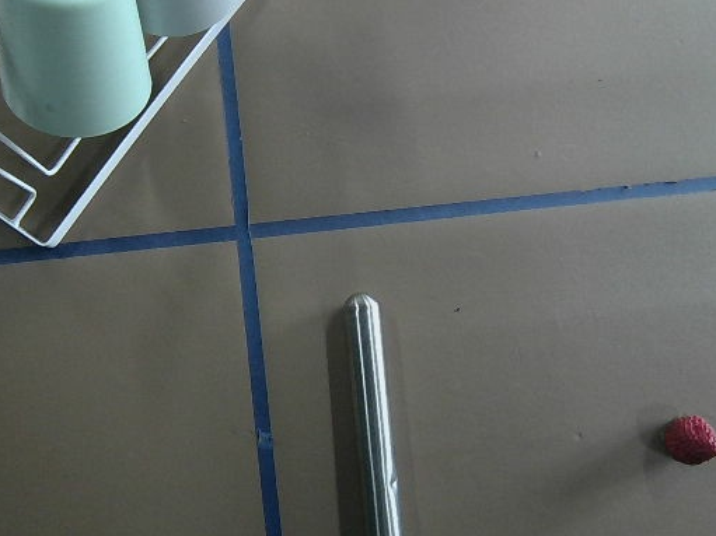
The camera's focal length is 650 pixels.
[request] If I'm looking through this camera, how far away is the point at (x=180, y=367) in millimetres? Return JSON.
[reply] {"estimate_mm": 413}
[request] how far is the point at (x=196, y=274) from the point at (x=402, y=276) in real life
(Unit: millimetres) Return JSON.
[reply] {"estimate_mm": 135}
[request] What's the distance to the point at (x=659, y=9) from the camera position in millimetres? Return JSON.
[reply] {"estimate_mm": 469}
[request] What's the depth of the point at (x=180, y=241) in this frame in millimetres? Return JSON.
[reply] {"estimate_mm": 420}
